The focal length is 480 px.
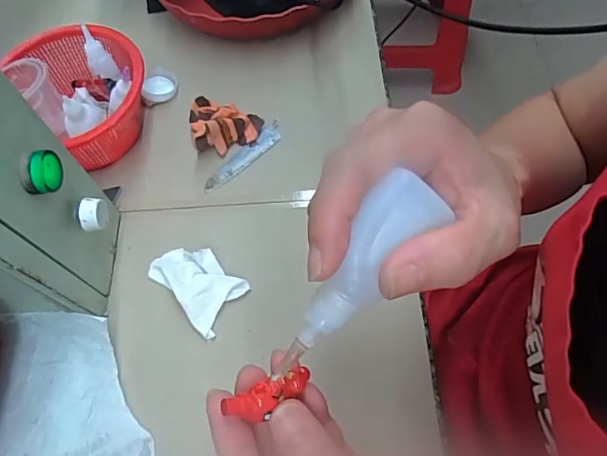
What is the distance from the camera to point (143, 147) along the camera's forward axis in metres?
0.490

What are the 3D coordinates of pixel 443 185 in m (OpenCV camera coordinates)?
(0.055, -0.017, 0.193)

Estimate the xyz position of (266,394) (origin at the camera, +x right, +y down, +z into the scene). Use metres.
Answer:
(-0.015, 0.066, 0.191)

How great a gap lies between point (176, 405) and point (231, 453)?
215mm

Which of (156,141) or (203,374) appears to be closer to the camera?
(203,374)

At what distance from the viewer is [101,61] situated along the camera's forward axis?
46.9 cm

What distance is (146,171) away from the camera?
1.563ft

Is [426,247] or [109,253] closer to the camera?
[426,247]

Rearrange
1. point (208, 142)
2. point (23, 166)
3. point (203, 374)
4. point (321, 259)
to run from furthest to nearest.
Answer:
point (208, 142)
point (203, 374)
point (23, 166)
point (321, 259)

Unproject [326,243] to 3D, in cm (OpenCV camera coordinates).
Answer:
(0.8, 0.5, 17.0)

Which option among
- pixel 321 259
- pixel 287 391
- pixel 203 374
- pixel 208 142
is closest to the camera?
pixel 321 259

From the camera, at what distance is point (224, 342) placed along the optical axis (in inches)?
16.30

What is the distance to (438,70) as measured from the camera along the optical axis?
133.3 centimetres

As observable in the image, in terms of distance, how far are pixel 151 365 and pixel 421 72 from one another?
116.1 cm

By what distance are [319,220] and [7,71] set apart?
41.3 centimetres

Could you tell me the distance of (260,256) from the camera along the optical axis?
0.436 metres

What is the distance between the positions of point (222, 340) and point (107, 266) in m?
0.121

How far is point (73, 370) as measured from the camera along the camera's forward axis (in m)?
0.369

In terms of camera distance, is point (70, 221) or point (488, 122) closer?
point (70, 221)

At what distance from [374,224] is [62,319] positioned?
299 mm

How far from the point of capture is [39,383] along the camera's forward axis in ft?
1.197

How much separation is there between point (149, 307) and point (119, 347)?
42 millimetres

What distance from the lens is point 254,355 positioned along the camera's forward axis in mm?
414
